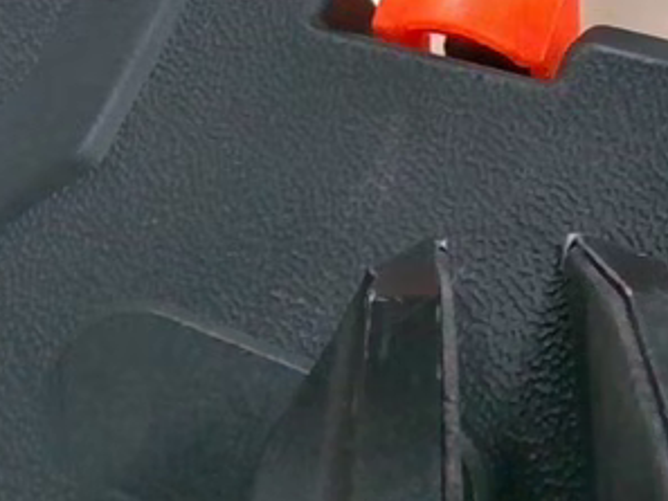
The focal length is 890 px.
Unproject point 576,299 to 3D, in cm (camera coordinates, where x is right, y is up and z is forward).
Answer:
(2.6, -0.5, 9.3)

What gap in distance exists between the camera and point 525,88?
0.369 feet

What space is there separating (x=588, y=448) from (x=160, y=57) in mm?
83

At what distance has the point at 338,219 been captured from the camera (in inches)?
4.42

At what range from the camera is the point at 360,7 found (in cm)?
13.9

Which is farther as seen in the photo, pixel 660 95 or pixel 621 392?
pixel 660 95

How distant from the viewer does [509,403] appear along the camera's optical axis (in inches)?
3.84

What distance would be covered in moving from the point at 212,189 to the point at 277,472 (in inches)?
2.32

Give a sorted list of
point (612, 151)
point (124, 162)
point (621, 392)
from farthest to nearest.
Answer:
point (124, 162), point (612, 151), point (621, 392)

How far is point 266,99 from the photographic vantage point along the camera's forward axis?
4.87 inches

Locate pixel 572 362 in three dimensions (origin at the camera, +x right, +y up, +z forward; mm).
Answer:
(26, -12, 96)

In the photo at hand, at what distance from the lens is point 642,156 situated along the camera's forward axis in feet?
0.341

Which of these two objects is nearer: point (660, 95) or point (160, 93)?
point (660, 95)

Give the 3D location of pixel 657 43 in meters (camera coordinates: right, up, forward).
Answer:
(0.043, 0.027, 0.113)

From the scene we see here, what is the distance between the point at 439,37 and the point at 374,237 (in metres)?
0.039

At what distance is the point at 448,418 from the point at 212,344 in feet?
0.156

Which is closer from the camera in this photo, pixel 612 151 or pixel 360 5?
pixel 612 151

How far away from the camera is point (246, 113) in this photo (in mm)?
124

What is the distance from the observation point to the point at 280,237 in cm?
11.4

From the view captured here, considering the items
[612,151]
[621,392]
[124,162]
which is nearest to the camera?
[621,392]

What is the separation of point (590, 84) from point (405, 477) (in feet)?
0.216

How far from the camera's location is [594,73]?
11.1 cm
